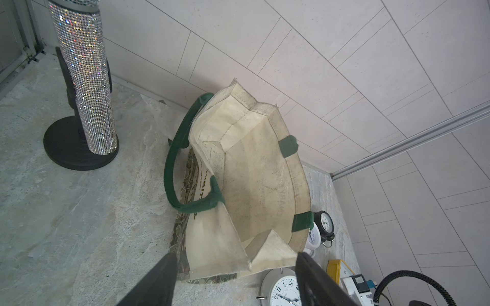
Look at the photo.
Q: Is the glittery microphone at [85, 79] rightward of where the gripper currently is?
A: No
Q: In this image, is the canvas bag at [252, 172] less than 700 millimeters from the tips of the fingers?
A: Yes
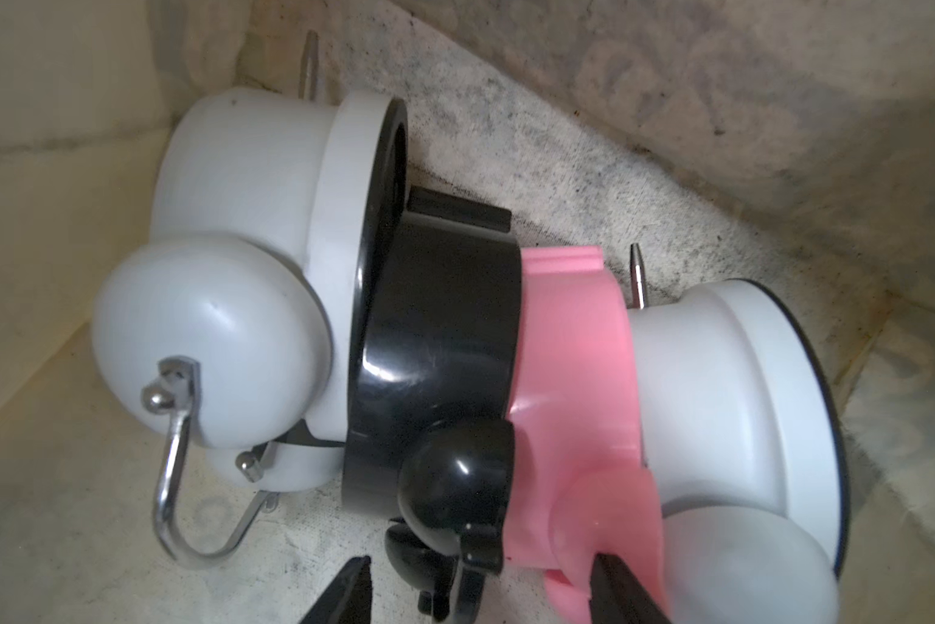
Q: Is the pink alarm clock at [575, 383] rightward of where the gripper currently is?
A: Yes
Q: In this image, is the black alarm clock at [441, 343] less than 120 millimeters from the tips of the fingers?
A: Yes
